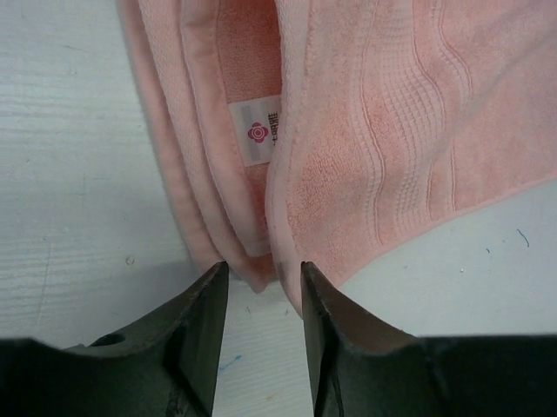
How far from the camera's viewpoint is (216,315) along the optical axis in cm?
11.3

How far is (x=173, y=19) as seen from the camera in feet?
0.462

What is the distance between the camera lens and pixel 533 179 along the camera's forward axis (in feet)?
0.859

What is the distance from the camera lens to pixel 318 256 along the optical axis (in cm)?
18.0

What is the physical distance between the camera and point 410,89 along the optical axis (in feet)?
0.620

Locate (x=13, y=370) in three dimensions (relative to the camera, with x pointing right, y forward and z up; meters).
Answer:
(-0.026, 0.032, -0.015)

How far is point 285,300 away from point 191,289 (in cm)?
9.6

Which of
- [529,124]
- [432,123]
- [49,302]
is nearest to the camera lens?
[49,302]

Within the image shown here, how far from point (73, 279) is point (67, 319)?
0.019 m

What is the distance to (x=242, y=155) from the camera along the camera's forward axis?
160 mm

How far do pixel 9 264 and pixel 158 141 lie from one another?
0.267ft

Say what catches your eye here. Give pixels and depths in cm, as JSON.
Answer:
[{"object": "layered towel", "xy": [392, 130], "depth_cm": 18.4}]

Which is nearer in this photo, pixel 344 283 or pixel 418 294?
pixel 344 283

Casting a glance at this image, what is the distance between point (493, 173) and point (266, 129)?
0.174m

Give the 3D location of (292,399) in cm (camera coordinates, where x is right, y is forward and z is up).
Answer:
(0.5, 20.6, -11.5)

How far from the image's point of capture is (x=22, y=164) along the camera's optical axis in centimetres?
13.9

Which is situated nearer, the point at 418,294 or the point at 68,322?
the point at 68,322

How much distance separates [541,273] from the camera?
29.9 centimetres
